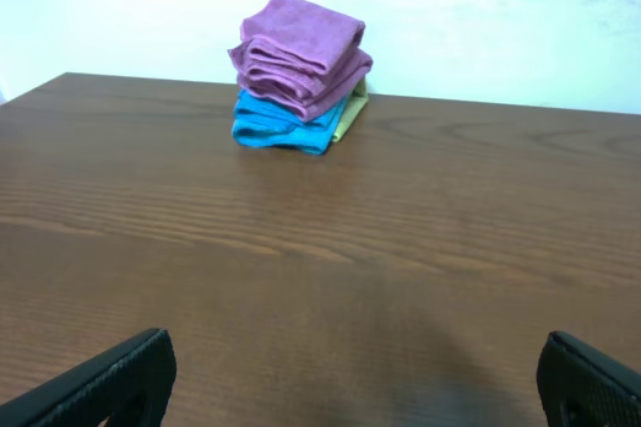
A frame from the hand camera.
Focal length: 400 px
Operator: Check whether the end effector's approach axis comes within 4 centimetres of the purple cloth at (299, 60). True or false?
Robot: false
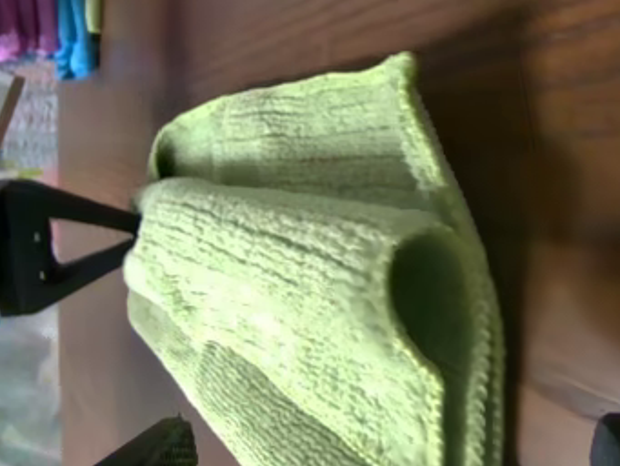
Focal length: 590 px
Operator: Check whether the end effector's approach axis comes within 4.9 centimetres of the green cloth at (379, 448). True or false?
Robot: true
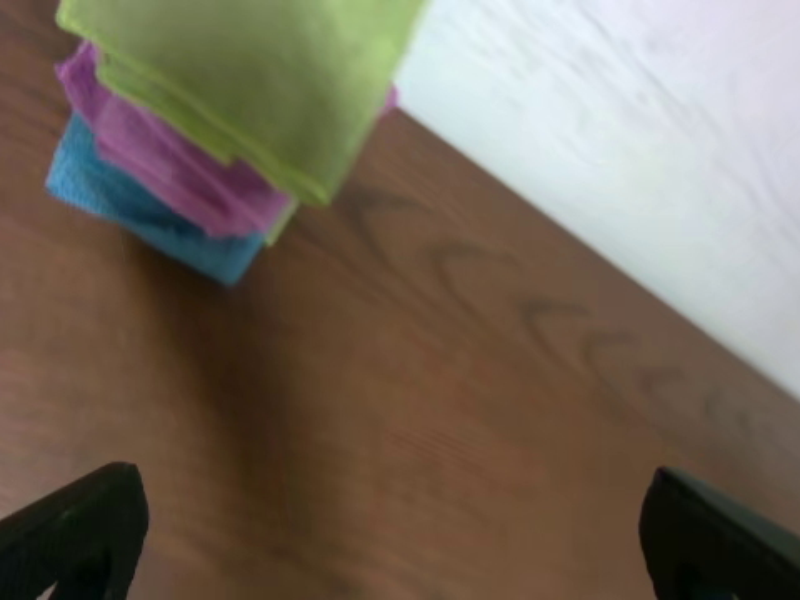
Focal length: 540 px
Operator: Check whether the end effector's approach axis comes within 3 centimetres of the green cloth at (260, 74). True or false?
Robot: false
